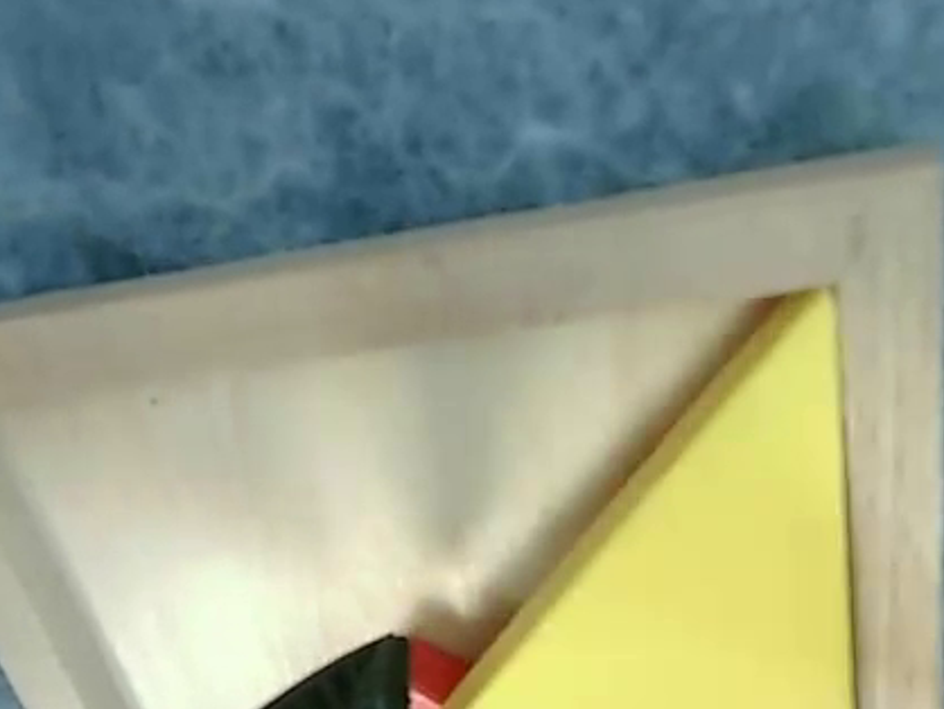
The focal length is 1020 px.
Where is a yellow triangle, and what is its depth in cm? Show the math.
Location: (714, 617)
Opposite edges: (483, 659), (853, 644)
Size in pixels = sqrt((853 - 483)^2 + (659 - 644)^2) = 370 px
Actual size ≈ 4.4 cm
Distance from the camera = focal length * actual size / size in pixels = 1020 * 4.4 / 370 = 12.1 cm
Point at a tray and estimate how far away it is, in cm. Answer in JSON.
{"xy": [378, 276], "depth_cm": 10.6}
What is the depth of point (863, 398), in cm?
10.5
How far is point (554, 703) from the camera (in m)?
0.123
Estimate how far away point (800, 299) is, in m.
0.102
